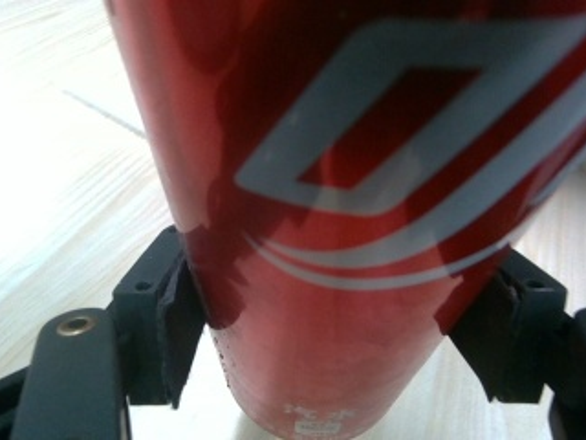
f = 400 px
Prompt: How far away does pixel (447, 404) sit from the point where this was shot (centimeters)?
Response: 16.5cm.

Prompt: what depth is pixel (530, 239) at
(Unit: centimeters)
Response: 23.3cm.

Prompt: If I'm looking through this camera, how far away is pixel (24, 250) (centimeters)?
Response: 18.5cm.

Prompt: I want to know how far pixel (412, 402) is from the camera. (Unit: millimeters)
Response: 164mm.

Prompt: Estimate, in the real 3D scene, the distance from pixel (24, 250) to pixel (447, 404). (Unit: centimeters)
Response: 20.3cm.

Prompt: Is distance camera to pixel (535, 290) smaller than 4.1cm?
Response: No.

